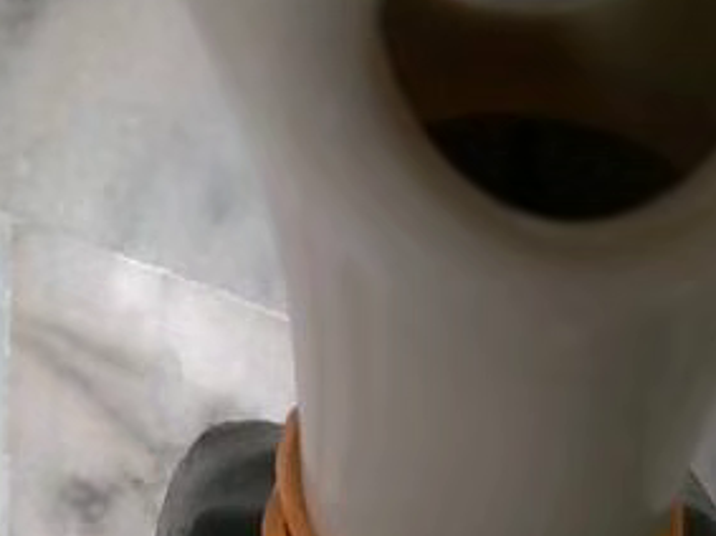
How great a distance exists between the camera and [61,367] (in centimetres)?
66.6

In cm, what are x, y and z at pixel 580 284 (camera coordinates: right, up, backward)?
(1.3, -0.1, -6.1)

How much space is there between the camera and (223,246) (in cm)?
64.7

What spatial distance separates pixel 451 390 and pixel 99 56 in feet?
2.078

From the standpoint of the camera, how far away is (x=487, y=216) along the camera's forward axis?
6.2 centimetres

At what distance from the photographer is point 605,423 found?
6.4cm

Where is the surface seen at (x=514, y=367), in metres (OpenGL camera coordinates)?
(0.010, -0.006, -0.062)

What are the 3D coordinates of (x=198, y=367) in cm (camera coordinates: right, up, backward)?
(-10.1, -6.4, -65.1)

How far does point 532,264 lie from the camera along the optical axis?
0.061m

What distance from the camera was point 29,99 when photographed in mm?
667

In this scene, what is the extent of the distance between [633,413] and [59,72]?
0.646 meters

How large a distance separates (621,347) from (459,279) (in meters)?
0.011

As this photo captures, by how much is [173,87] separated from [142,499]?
0.263m

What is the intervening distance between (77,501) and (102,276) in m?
0.150

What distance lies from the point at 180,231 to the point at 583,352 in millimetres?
603

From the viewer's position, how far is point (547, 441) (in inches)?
2.50

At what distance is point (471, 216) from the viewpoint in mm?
62

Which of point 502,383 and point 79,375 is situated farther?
point 79,375

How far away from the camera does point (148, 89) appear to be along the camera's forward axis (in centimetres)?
65.4
